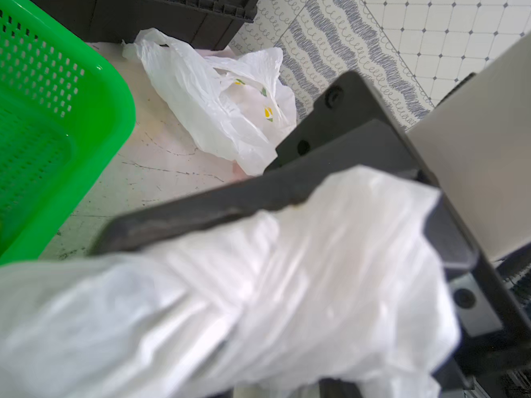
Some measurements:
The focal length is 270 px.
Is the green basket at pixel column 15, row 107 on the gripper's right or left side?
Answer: left
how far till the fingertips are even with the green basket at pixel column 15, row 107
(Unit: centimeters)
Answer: 24.3 centimeters
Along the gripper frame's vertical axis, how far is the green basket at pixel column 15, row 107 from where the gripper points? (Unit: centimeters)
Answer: 4.0 centimeters up
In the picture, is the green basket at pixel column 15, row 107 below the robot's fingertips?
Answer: no
